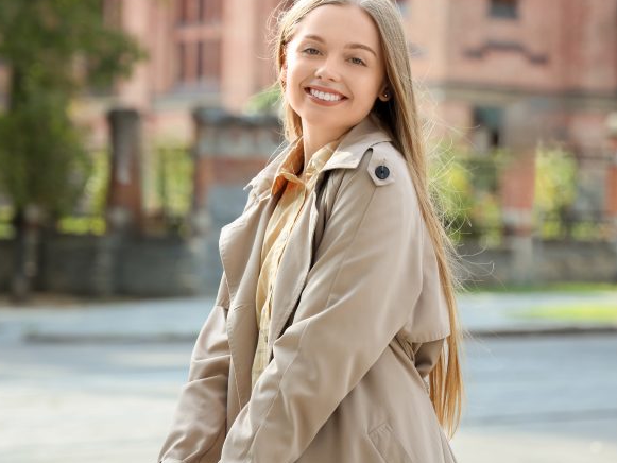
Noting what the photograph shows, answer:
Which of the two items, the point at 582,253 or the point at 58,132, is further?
the point at 582,253

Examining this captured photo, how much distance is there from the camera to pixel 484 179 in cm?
2358

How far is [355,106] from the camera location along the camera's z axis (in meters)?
2.71

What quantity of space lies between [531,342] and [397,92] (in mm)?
12735

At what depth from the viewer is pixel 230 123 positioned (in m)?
20.4

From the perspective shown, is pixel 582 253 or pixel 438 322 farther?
pixel 582 253

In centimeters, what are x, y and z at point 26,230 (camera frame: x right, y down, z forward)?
(-471, -1, 2044)

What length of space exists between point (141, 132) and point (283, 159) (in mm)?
18039

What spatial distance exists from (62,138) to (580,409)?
12849 millimetres

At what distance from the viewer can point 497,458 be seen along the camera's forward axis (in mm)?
7015

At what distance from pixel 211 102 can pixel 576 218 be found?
1733 cm

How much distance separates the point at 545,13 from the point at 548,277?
14.6 metres

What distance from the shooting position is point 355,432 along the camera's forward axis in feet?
8.06

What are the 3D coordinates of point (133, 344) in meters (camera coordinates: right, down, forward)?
(-2.06, 1.33, 14.45)

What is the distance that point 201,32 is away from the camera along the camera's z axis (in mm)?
40141

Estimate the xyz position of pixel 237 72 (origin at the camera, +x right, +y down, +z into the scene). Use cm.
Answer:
(-216, -482, 3719)

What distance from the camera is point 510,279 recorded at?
2274cm

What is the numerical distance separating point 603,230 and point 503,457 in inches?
708

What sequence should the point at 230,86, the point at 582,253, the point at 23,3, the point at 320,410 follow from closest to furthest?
the point at 320,410
the point at 23,3
the point at 582,253
the point at 230,86

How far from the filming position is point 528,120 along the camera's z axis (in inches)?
1351

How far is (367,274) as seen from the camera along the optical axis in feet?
8.09

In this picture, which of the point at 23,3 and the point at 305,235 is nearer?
the point at 305,235

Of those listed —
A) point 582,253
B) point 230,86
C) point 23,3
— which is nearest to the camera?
point 23,3
